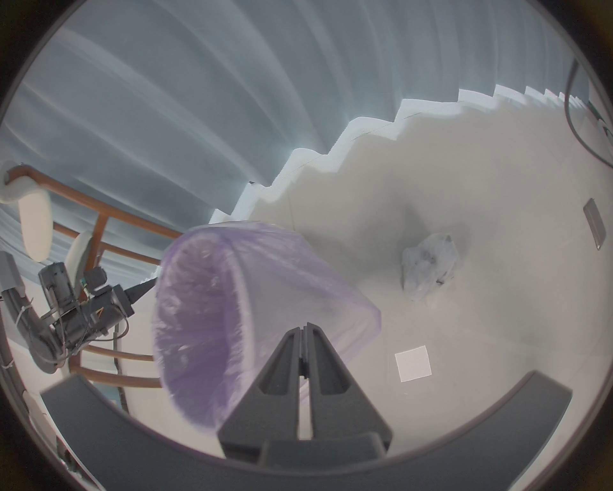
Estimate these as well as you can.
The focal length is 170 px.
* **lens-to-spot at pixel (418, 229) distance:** 283mm.
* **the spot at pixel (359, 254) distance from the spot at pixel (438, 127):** 417mm.
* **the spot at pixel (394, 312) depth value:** 261mm.
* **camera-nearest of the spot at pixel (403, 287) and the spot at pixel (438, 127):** The spot at pixel (403, 287).
